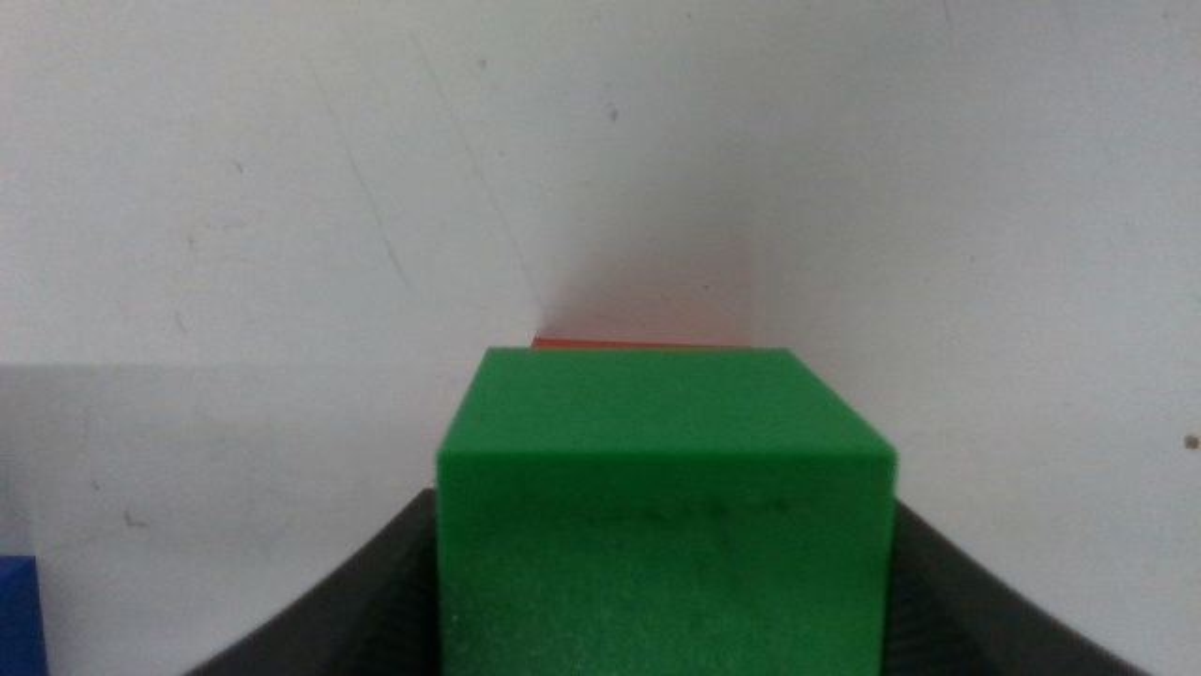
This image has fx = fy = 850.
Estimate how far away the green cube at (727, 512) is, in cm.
9.5
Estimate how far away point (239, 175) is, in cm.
18.0
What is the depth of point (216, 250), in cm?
18.3
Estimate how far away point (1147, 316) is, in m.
0.19
